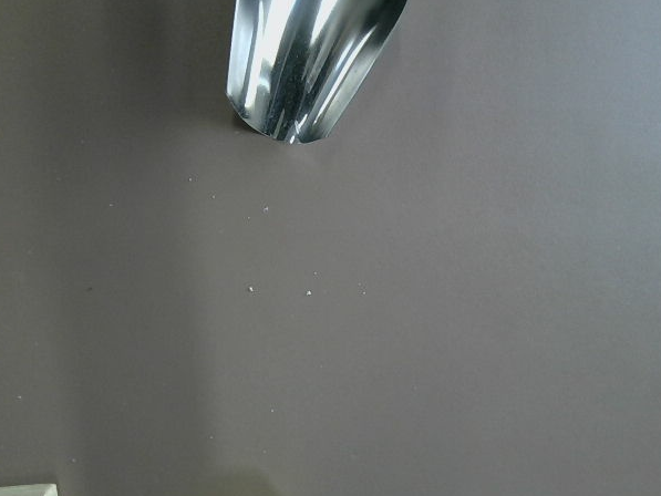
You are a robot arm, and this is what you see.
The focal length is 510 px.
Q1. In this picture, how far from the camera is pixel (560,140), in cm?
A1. 35.2 centimeters

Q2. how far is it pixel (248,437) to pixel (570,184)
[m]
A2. 0.285 meters

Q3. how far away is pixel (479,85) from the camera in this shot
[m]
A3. 0.343 meters

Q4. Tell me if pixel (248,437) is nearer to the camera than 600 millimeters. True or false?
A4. True

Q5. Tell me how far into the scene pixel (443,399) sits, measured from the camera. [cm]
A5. 36.8 centimeters

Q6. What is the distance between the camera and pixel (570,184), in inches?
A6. 14.0 inches

